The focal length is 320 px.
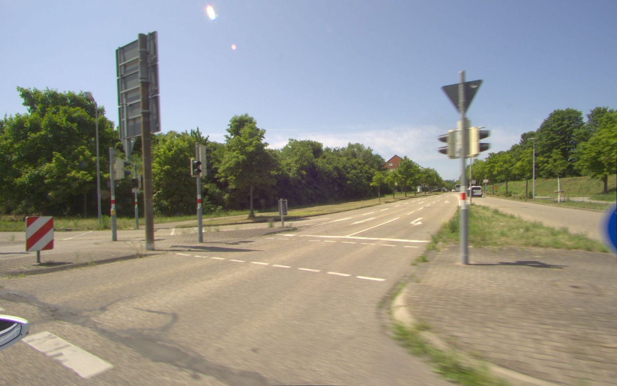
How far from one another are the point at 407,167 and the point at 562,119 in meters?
29.4

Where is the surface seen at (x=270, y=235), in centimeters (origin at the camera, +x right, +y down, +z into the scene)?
(-165, 153, 1365)

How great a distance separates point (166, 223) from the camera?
70.7ft

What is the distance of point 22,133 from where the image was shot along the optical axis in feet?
84.2

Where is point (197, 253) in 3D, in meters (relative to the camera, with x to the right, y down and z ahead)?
(-3.23, 1.52, 9.15)

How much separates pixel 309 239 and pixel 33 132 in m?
27.1

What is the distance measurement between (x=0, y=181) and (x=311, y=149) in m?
43.7

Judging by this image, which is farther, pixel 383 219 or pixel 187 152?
pixel 187 152

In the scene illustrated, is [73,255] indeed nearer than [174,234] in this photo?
Yes

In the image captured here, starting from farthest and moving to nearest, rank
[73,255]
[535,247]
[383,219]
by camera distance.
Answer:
[383,219]
[535,247]
[73,255]

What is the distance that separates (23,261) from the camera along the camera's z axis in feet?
24.4

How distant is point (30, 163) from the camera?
30195 mm

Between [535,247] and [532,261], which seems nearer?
[532,261]

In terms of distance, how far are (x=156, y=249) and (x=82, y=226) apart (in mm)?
11529

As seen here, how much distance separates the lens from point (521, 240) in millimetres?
9796

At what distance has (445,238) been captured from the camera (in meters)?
10.9

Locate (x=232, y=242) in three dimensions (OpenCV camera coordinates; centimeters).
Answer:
(-277, 153, 1141)

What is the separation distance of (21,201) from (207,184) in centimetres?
1562

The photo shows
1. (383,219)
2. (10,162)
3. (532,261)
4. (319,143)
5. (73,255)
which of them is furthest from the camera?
(319,143)

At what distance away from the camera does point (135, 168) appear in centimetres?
3300

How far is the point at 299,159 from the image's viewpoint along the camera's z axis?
4928 cm

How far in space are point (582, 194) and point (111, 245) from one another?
52.4 meters

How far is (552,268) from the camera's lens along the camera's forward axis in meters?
6.70
